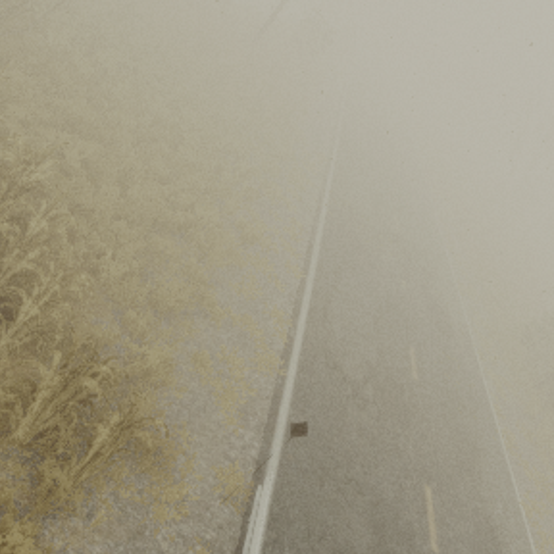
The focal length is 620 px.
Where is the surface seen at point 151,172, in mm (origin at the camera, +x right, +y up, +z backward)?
(-2919, 2622, -15074)

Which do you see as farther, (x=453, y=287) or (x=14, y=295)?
(x=453, y=287)

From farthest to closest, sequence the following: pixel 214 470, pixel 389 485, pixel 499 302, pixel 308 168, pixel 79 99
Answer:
pixel 499 302 > pixel 308 168 > pixel 79 99 > pixel 389 485 > pixel 214 470

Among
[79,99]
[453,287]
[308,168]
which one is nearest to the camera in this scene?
[79,99]

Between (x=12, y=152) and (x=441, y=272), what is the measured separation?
19.0 meters

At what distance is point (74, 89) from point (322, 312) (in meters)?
8.12

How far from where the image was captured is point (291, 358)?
13.4 m

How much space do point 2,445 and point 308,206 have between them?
547 inches

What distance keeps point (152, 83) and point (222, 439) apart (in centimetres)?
1195

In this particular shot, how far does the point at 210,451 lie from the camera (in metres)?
10.4

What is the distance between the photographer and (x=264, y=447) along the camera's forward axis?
36.6ft

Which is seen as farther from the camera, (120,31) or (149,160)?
(120,31)

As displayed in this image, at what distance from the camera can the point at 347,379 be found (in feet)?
46.5

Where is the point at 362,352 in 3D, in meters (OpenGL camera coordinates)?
(2.19, -1.74, -15.53)

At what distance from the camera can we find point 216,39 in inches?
1056

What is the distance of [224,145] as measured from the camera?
18832 mm

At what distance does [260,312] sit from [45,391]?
6.64m

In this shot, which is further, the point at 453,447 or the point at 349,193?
the point at 349,193

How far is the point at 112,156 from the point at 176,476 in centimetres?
750

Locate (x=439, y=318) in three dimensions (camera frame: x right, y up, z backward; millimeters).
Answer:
(5685, -1306, -21194)

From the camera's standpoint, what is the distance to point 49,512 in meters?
8.00
